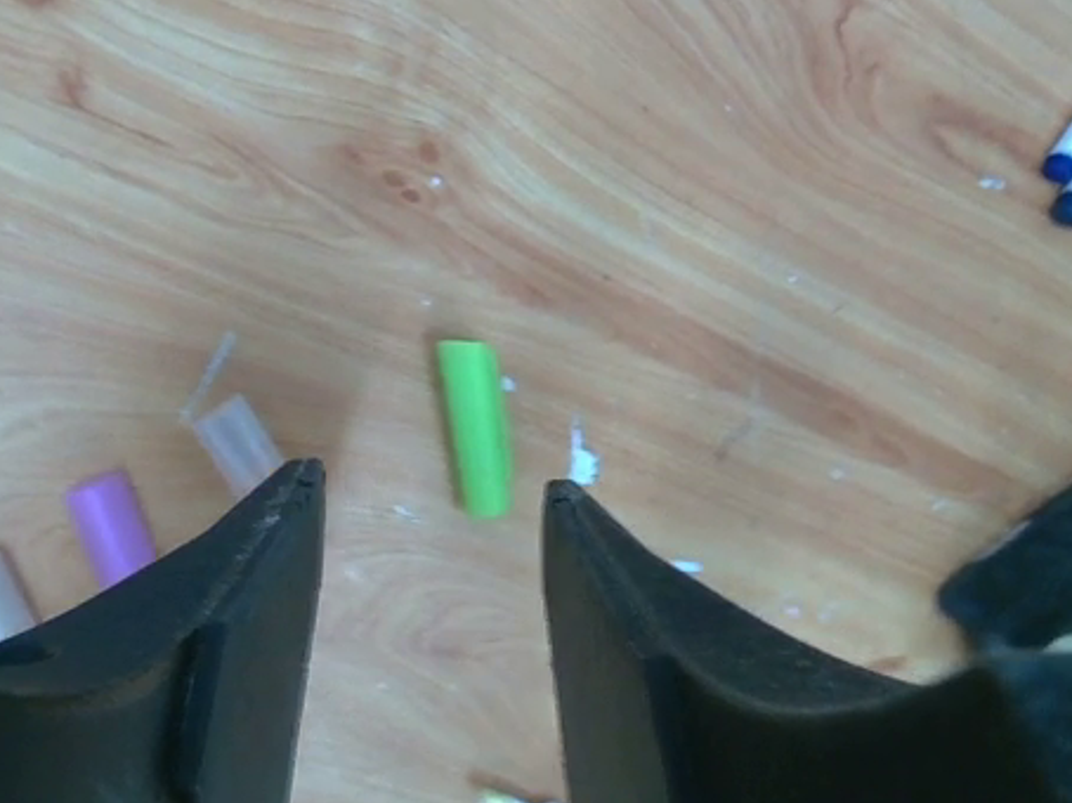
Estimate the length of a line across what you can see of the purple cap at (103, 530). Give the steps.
Real size ≈ 1.3 cm
Edges: (81, 539), (143, 516)
Size in the image = √((143 − 81)² + (539 − 516)²) = 66 px
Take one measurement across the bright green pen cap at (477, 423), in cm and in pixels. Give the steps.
Real size ≈ 4.2 cm
Edges: (465, 340), (492, 517)
Size in the image = √((492 − 465)² + (517 − 340)²) = 179 px
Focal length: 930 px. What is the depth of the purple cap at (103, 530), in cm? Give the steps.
Depth = focal length × real size / size in the image = 930 × 1.3 / 66 = 18.3 cm
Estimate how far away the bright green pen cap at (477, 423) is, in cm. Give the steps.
Depth = focal length × real size / size in the image = 930 × 4.2 / 179 = 21.8 cm
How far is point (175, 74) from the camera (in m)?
0.20
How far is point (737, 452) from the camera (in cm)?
24.7
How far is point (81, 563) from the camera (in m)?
0.19
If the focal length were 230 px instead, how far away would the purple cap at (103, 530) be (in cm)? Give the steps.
Depth = focal length × real size / size in the image = 230 × 1.3 / 66 = 4.5 cm
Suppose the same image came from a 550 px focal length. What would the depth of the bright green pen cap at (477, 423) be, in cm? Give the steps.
Depth = focal length × real size / size in the image = 550 × 4.2 / 179 = 12.9 cm
